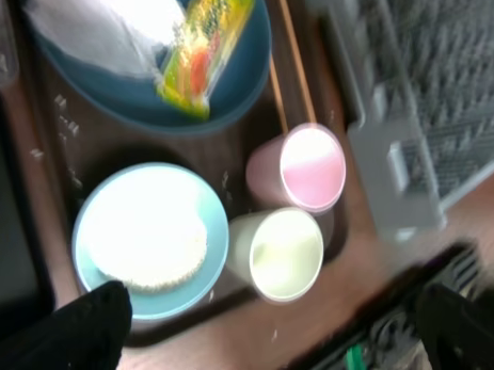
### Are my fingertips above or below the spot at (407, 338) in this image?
above

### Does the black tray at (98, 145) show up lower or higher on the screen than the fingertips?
higher

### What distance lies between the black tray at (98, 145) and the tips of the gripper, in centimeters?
about 25.5 cm

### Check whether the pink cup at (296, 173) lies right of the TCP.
yes

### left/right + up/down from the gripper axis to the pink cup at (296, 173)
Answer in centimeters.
2.4 cm to the right and 8.3 cm down

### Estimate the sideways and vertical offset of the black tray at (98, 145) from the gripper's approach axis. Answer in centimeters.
14.9 cm to the left and 3.2 cm down

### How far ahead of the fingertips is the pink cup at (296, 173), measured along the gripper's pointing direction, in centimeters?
about 26.0 cm

